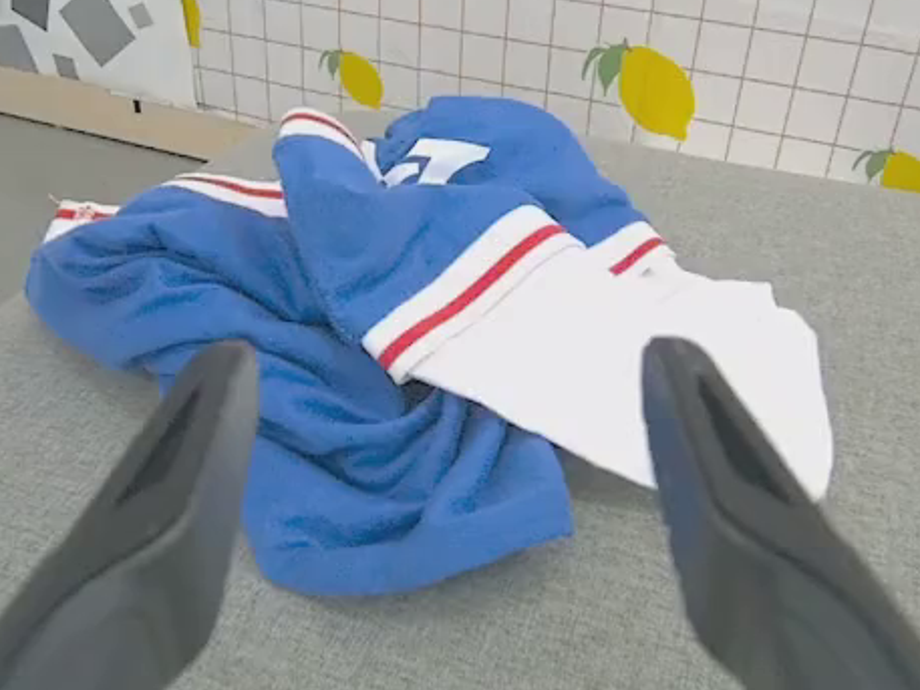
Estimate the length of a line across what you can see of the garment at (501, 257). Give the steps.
Actual size: about 18.6 cm
Edges: (277, 161), (824, 397)
Size in pixels = sqrt((824 - 277)^2 + (397 - 161)^2) = 596 px
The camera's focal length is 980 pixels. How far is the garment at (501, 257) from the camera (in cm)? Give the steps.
Depth = focal length * actual size / size in pixels = 980 * 18.6 / 596 = 30.6 cm
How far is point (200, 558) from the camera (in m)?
0.087
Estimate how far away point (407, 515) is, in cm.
26.8
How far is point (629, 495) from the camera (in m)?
0.285
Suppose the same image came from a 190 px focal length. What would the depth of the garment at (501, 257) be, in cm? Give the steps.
Depth = focal length * actual size / size in pixels = 190 * 18.6 / 596 = 5.9 cm
